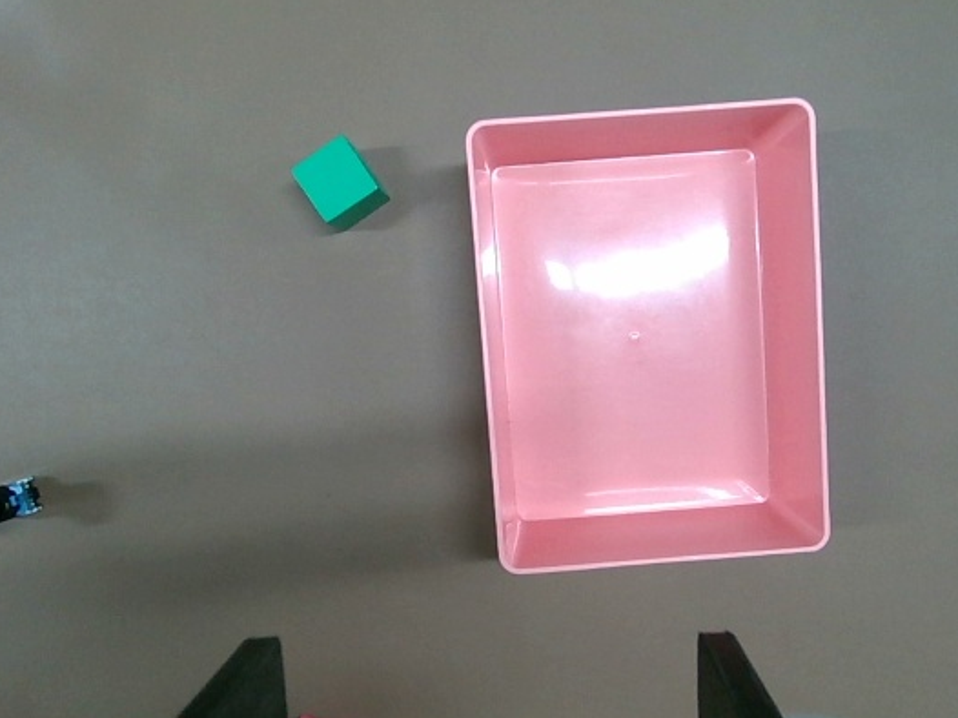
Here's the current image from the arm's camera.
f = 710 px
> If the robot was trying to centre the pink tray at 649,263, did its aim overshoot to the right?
no
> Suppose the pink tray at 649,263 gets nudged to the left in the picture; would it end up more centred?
yes
